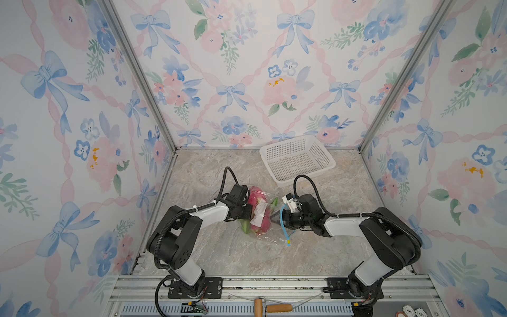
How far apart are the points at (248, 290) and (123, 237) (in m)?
0.542
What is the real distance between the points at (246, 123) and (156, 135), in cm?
49.7
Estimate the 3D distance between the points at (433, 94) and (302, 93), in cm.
52.8
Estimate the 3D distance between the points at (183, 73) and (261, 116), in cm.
43.7
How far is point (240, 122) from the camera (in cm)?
112.2
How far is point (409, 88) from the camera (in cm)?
88.7
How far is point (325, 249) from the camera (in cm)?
85.1
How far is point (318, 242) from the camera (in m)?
0.870
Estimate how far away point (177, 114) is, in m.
1.075
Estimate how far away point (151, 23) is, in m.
0.761
